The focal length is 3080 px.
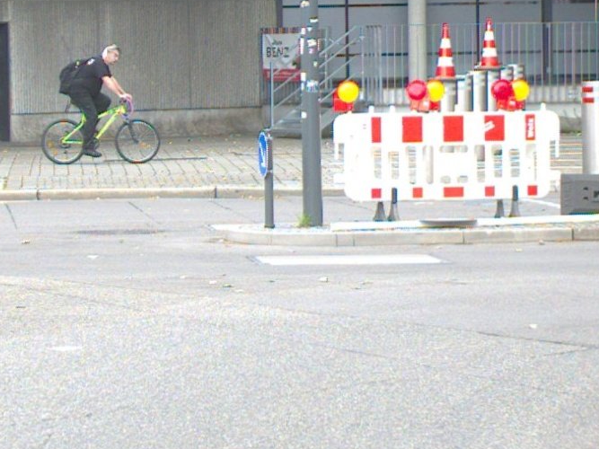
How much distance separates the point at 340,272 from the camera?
24669mm

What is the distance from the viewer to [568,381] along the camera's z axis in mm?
16135

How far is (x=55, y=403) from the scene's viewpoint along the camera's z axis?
48.3 feet

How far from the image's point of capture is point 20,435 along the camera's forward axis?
13.4m

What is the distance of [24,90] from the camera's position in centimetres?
5499

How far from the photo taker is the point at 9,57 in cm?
5460

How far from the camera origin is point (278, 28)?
58019 millimetres

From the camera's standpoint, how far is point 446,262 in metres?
25.9

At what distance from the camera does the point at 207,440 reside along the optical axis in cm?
1324
